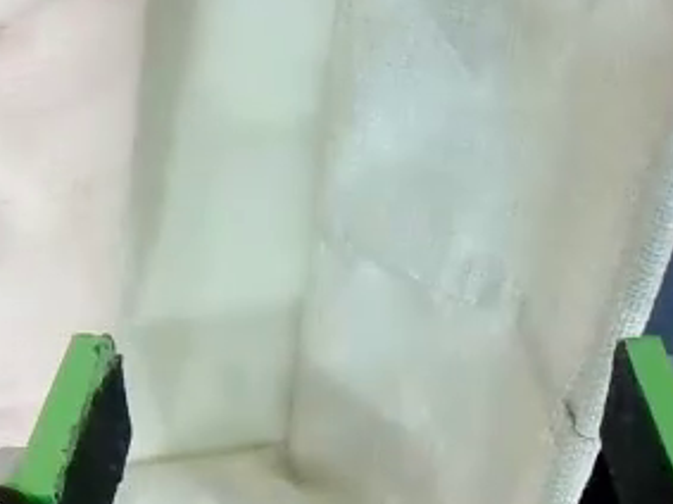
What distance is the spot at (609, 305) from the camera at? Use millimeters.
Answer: About 175 mm.
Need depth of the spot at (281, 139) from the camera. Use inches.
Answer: About 9.9 in.
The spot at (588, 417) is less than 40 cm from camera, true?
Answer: Yes.
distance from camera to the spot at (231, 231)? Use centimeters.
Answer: About 26.5 cm.
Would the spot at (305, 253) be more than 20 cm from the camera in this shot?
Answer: Yes.
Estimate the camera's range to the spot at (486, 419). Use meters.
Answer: About 0.233 m.
